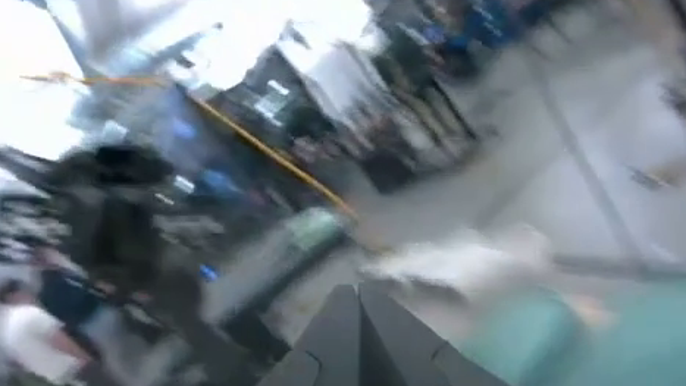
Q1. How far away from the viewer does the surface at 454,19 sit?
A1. 5062 mm

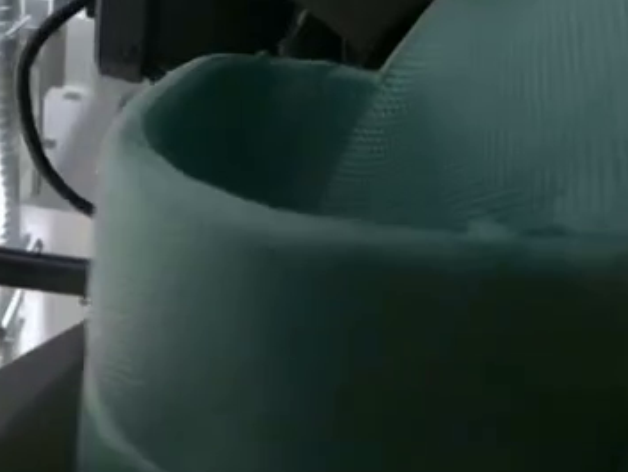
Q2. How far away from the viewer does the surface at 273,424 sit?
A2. 54 mm

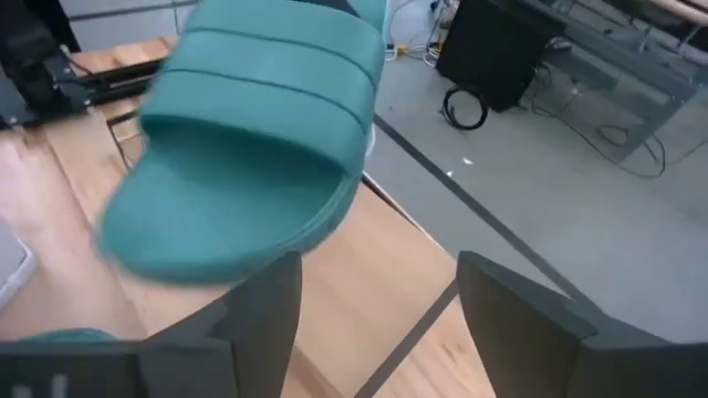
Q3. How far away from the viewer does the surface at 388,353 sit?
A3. 340 mm

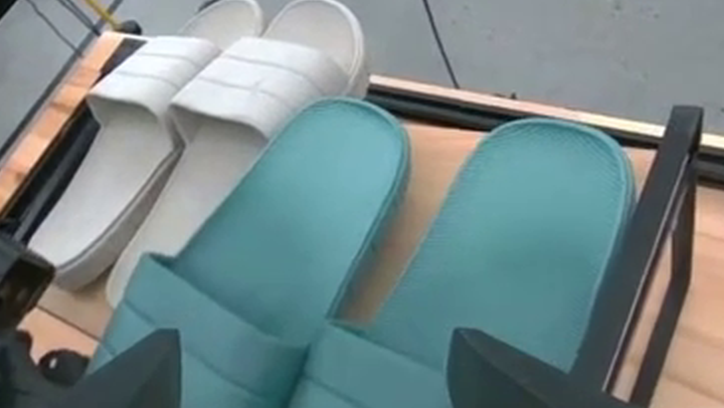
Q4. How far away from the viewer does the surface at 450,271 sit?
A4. 303 mm

